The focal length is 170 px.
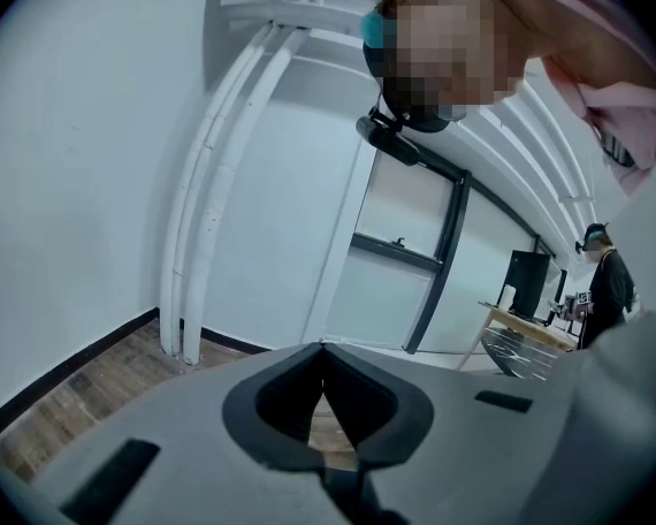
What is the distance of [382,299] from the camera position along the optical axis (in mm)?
1355

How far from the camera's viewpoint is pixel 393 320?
4.592 feet

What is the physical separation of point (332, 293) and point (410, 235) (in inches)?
32.22

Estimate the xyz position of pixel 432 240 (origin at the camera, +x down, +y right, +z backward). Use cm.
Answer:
(-18.4, 87.4, -133.6)

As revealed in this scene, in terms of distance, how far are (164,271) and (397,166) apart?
1631 mm

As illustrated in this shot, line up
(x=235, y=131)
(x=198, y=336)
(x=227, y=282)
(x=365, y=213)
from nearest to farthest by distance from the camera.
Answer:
(x=235, y=131), (x=198, y=336), (x=227, y=282), (x=365, y=213)

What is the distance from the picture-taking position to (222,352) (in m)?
0.888

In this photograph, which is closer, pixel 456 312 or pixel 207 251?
pixel 207 251

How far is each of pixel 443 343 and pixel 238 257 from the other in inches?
76.99

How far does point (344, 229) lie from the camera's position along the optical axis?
90.7 cm

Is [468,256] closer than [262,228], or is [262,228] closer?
[262,228]

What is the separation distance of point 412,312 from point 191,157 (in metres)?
1.807

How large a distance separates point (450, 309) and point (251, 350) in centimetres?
169.7

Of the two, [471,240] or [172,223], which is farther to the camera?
[471,240]

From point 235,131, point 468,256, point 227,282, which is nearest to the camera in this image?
point 235,131

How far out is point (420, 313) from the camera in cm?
140.3

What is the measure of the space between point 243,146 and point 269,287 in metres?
0.708

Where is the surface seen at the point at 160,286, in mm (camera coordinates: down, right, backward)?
(123, -825, -646)

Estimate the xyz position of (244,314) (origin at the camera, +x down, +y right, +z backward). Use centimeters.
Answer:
(31.0, -48.6, -93.3)

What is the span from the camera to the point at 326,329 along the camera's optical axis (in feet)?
4.439

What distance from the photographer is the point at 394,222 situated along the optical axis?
127.5cm

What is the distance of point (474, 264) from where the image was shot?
1.394 metres

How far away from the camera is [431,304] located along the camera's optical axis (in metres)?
1.331
